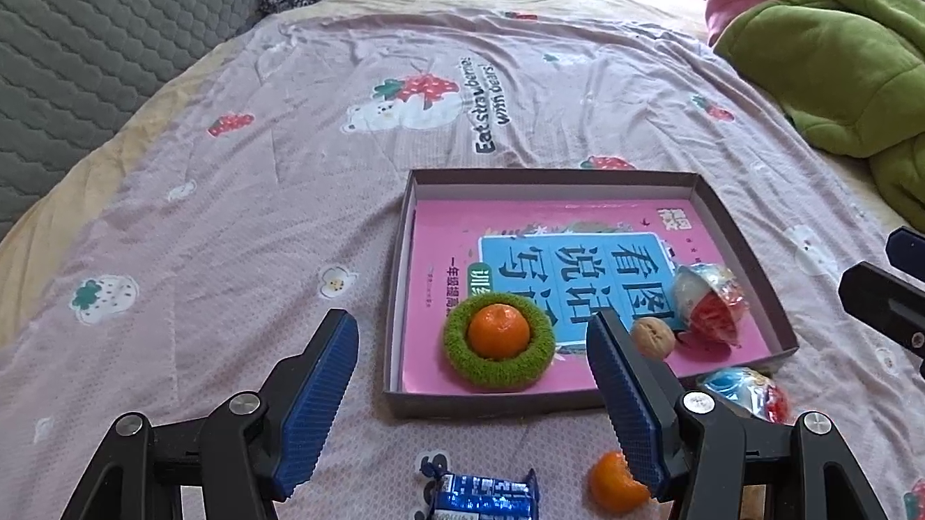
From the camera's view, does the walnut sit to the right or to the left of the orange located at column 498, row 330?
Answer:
right
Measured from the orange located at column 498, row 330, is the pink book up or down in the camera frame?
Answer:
up
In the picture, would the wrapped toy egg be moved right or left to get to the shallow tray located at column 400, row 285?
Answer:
left
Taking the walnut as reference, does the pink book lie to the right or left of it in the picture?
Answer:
left
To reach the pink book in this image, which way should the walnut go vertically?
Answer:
up
